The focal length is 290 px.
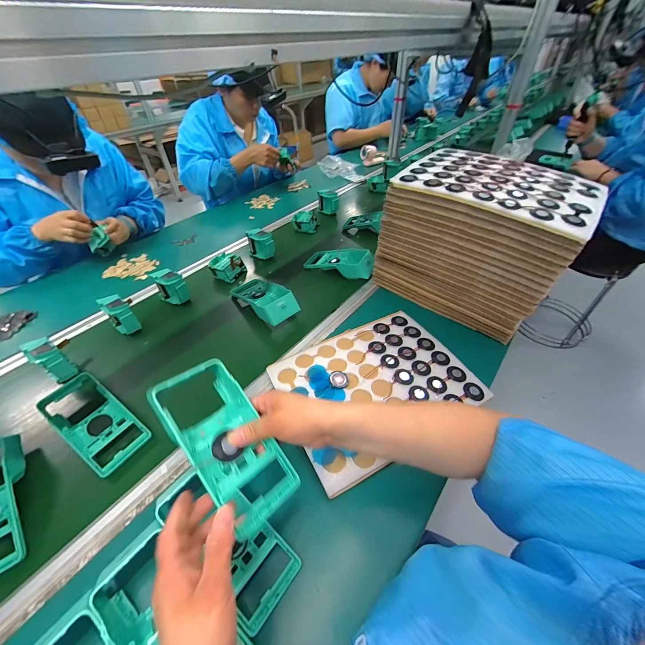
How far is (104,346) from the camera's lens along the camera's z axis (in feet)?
1.939

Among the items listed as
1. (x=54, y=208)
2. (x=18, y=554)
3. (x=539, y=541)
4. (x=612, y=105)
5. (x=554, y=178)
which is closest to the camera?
(x=539, y=541)

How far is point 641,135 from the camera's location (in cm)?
76.8

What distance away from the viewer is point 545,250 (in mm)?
439

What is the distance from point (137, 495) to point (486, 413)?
474 millimetres

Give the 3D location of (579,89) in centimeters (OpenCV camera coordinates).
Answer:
(136.2, -123.7, 152.2)

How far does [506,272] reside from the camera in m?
0.494

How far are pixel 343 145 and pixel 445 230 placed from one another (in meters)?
1.381

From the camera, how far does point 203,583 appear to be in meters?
0.218

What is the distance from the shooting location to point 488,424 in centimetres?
31.4

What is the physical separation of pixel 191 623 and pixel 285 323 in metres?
0.491

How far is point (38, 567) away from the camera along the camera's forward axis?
36.2cm

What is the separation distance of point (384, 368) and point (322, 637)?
349 millimetres

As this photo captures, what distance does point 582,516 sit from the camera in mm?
216

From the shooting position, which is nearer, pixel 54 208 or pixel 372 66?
pixel 54 208

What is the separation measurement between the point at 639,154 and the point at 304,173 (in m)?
1.118

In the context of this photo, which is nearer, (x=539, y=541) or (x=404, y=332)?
(x=539, y=541)

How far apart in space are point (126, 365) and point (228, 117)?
1.008 meters

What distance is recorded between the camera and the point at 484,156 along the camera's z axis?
0.594 m

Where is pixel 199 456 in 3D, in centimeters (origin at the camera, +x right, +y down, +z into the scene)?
(-12.5, 13.6, 29.2)

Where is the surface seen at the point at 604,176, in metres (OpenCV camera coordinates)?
(0.863, -0.447, 0.878)

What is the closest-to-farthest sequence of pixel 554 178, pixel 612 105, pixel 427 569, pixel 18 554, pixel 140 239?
pixel 427 569 → pixel 18 554 → pixel 554 178 → pixel 140 239 → pixel 612 105

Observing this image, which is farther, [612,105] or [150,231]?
[612,105]
